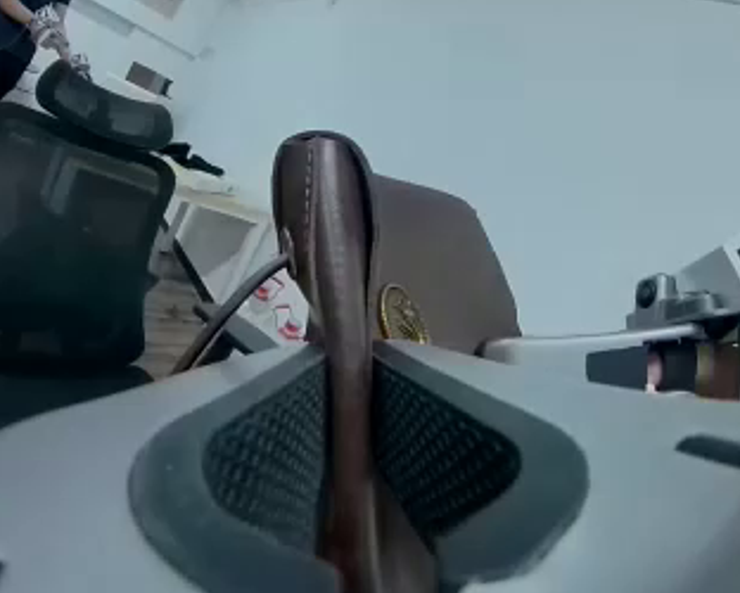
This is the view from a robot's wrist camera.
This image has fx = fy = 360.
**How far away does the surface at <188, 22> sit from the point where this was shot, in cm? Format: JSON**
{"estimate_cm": 241.2}

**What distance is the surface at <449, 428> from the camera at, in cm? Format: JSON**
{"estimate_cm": 8.4}

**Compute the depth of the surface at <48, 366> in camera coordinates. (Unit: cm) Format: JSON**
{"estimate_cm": 67.2}

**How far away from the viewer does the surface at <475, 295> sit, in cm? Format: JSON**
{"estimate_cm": 17.0}

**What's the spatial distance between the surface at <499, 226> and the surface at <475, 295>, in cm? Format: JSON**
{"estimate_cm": 102.7}

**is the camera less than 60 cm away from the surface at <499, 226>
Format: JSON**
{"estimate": false}

